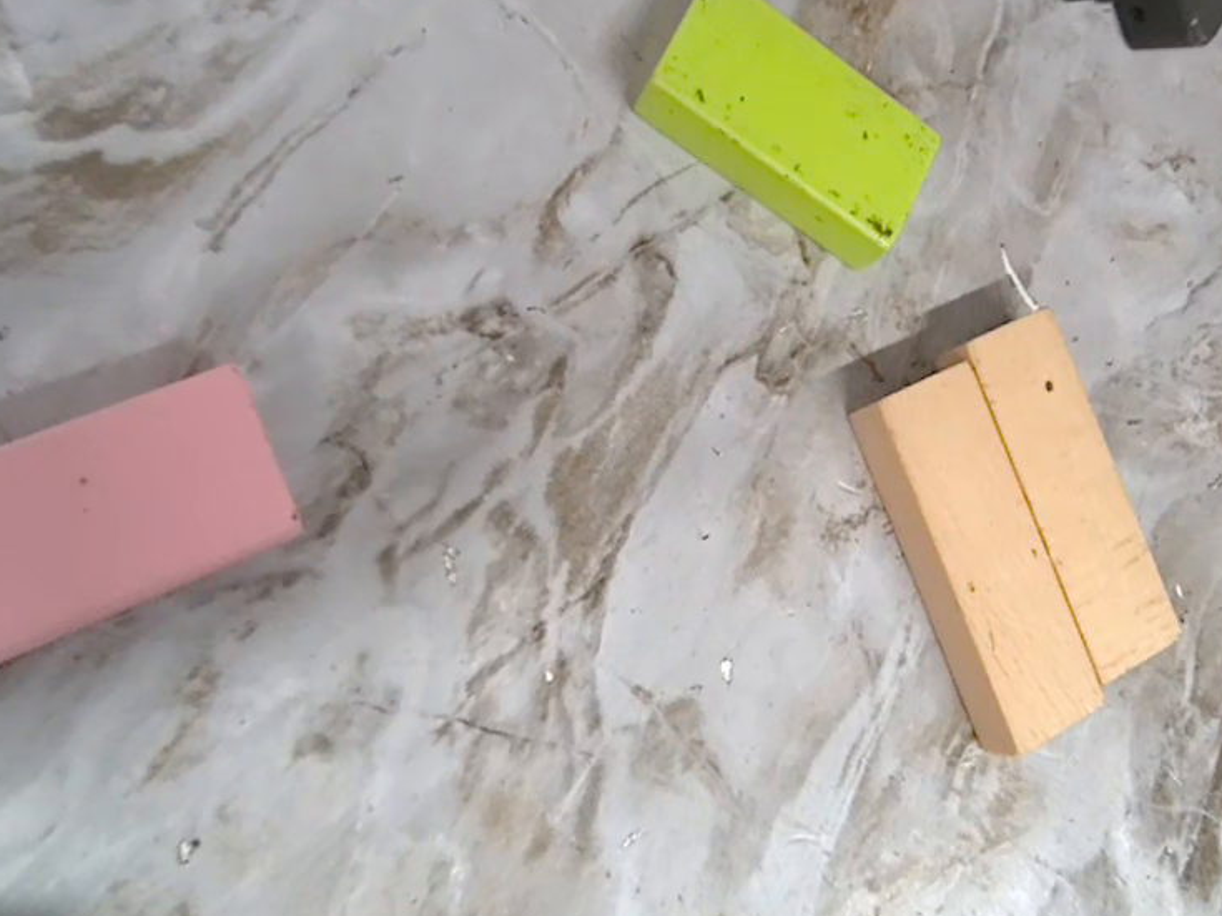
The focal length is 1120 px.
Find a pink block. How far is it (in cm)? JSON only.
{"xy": [115, 506], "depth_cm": 18.5}
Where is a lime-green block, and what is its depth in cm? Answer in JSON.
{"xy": [758, 97], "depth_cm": 23.3}
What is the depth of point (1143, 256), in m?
0.278
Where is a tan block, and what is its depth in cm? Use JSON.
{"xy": [935, 451], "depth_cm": 23.6}
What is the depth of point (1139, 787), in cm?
25.8
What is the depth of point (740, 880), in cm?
22.6
